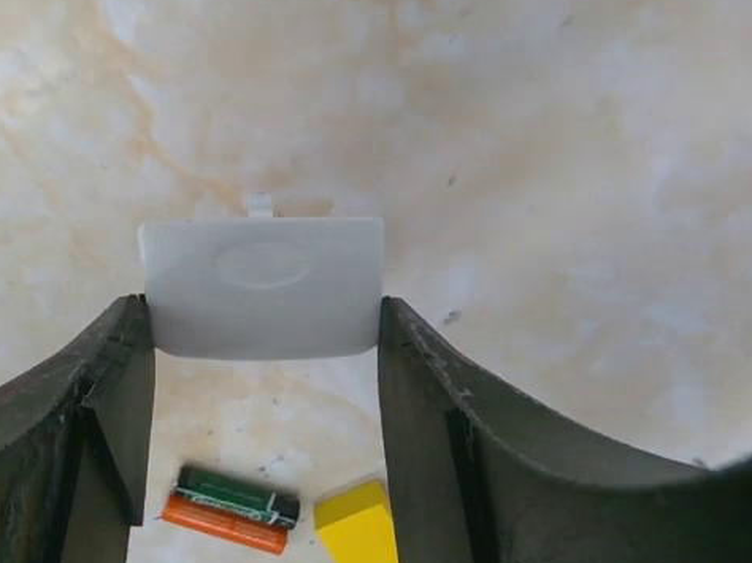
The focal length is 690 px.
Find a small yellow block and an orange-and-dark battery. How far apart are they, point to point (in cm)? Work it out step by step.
Small yellow block: pixel (356, 533), depth ≈ 22.6 cm
Orange-and-dark battery: pixel (230, 527), depth ≈ 22.8 cm
Offset across the image ≈ 4.2 cm
Depth offset = 22.8 - 22.6 = 0.2 cm
Total distance = sqrt(offset across the image^2 + depth offset^2) = sqrt(4.2^2 + 0.2^2) = 4.2 cm
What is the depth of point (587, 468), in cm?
6.6
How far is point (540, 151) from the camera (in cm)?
20.2
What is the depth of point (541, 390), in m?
0.23
